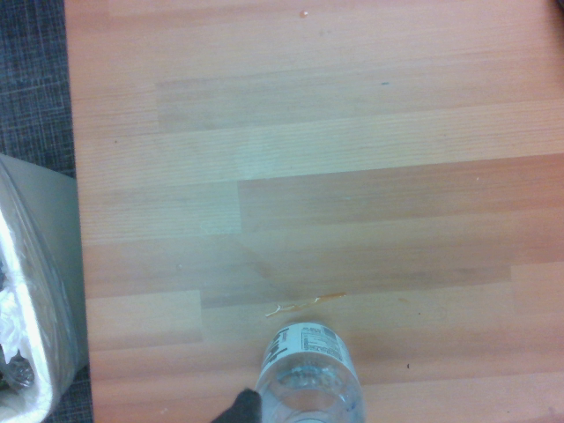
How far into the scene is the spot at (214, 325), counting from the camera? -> 43.4 centimeters
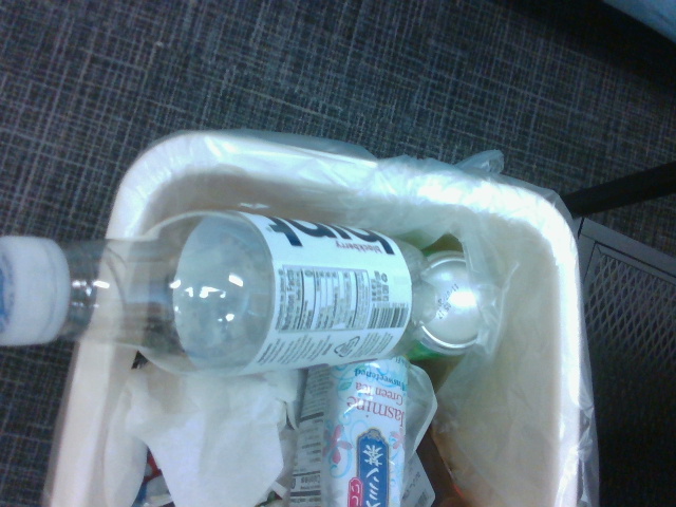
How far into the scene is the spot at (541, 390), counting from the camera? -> 32.6 centimeters
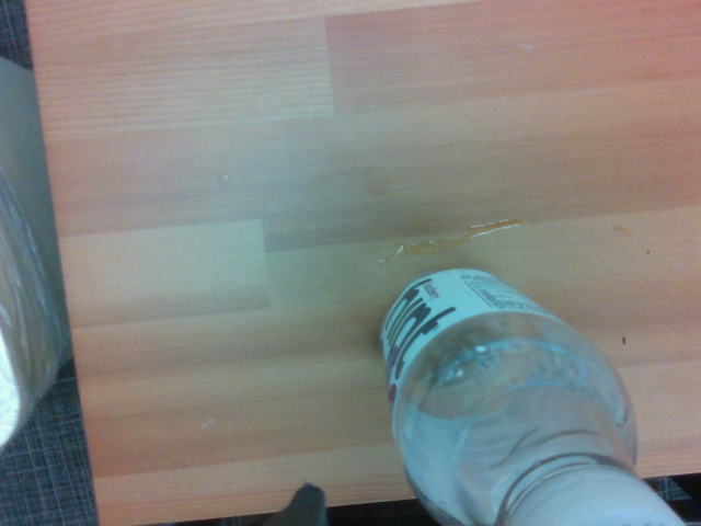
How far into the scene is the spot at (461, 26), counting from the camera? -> 29.8 centimeters
